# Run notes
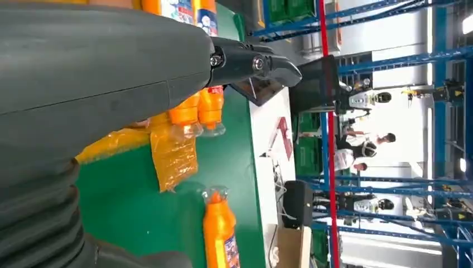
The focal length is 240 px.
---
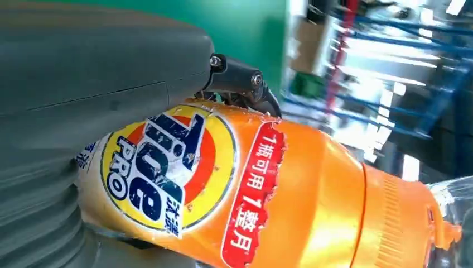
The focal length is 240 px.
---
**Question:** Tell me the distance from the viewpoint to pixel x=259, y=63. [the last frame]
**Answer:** Estimated at 76.0 cm.

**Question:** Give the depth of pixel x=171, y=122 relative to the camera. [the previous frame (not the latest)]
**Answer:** Approximately 44.5 cm.

